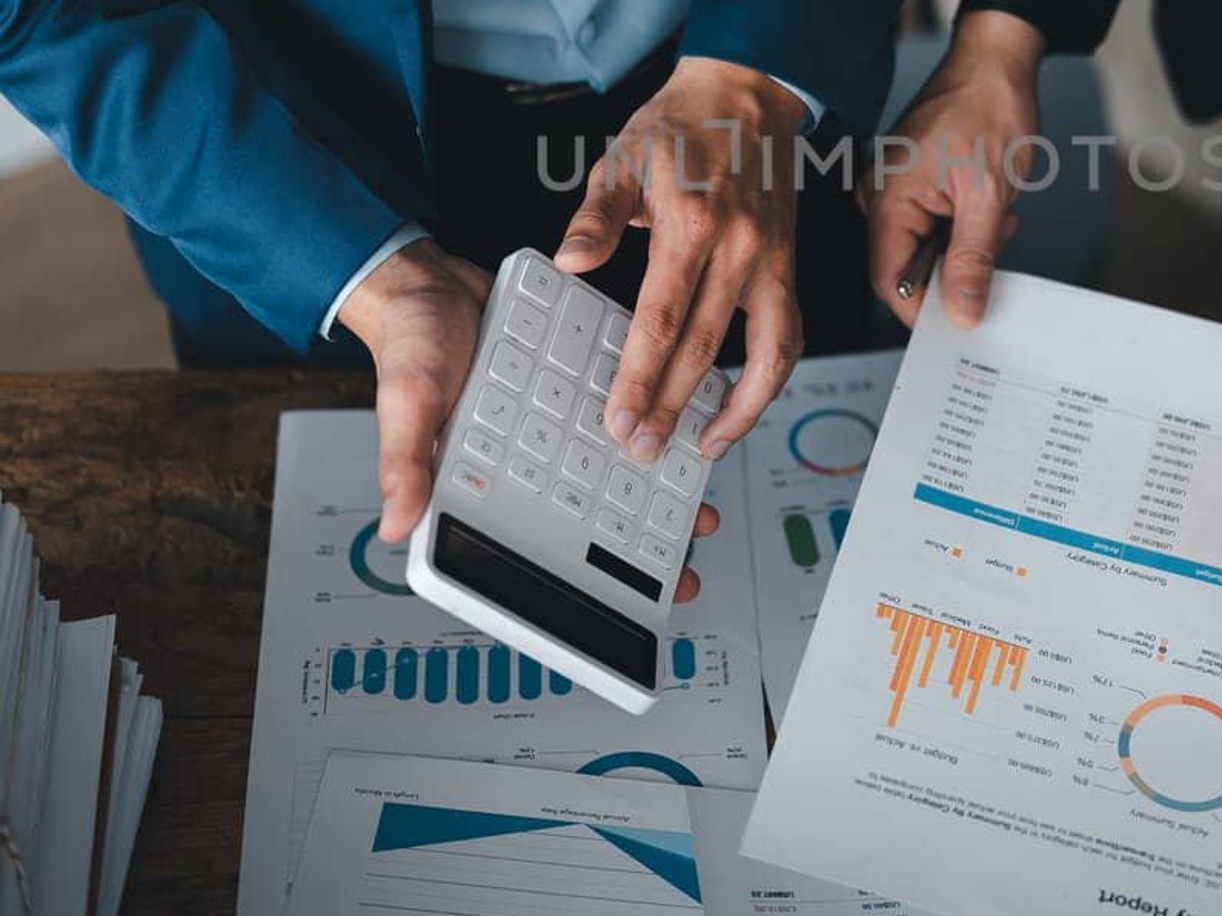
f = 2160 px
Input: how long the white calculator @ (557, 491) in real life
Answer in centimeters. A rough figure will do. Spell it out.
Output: Seventeen centimetres
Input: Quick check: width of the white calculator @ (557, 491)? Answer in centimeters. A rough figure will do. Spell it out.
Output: Eleven centimetres
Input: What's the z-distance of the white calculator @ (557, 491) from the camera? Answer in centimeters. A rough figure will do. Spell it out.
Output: Eighty-five centimetres
